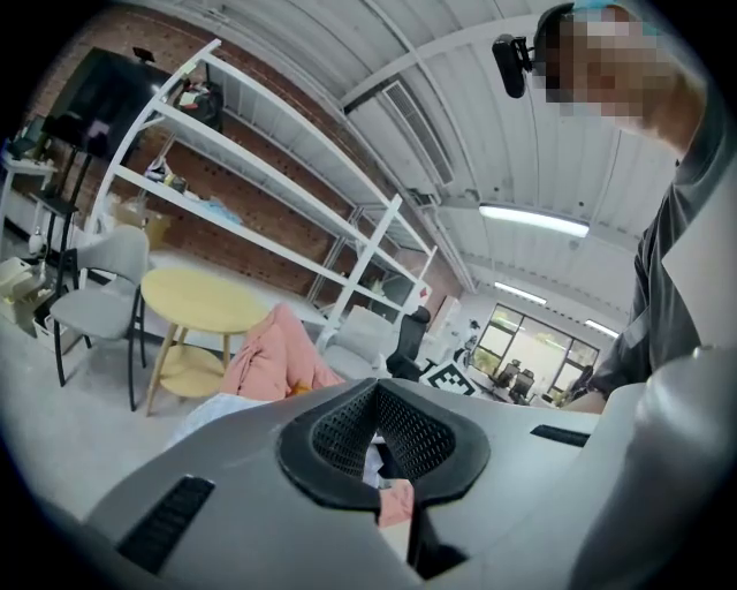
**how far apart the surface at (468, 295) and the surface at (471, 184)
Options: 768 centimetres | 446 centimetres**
446 centimetres

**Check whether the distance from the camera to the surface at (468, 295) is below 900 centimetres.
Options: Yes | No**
Yes

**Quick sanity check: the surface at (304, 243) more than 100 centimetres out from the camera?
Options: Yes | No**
Yes

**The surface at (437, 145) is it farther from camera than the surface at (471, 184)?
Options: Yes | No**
No

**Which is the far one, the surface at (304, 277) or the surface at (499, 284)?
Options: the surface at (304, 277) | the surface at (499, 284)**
the surface at (499, 284)

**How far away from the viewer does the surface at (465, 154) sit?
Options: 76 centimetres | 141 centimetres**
141 centimetres

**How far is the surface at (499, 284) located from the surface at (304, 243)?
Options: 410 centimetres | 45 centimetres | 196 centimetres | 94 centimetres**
410 centimetres

